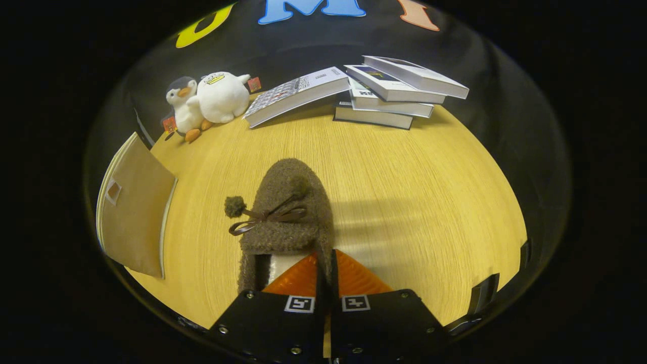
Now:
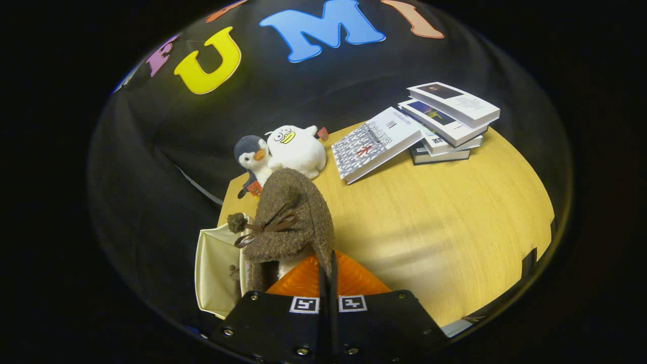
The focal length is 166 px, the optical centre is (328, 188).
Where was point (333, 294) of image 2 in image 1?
on the gripper
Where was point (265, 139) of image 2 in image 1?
[197, 81]
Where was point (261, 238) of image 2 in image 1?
moved
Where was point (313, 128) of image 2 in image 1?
[246, 76]
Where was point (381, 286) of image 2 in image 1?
on the gripper
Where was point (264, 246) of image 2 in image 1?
moved
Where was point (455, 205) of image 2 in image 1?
[365, 166]
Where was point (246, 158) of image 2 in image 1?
[172, 94]
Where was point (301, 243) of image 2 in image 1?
moved
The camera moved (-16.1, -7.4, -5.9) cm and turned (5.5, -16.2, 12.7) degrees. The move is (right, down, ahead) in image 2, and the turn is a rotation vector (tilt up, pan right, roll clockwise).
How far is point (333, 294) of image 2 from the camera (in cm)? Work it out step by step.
In image 1: it moves with the camera, so can't triangulate
Depth by eye ≈ 8.0 cm
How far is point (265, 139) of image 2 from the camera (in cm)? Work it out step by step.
In image 1: (197, 81)
Lens distortion: too large to triangulate
Depth by eye ≈ 46.3 cm
